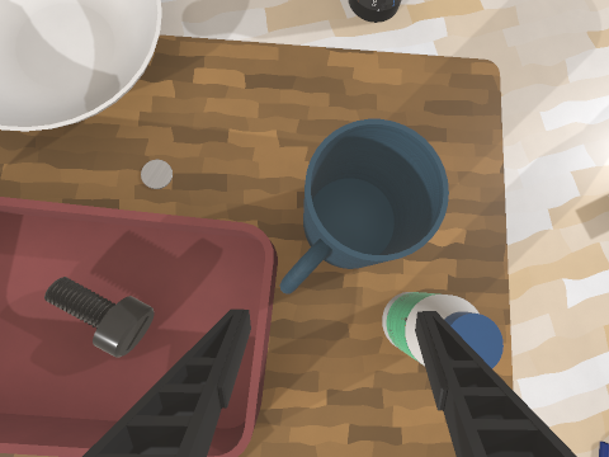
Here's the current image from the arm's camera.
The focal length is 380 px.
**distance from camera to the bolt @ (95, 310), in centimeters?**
26.6 centimeters.

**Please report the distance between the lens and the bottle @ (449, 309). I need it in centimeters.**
20.5 centimeters.

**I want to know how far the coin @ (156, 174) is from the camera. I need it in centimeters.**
30.7 centimeters.

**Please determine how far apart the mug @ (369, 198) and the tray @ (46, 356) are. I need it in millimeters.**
266 millimeters.

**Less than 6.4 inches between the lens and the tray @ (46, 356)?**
No.

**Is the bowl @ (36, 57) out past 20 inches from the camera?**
No.

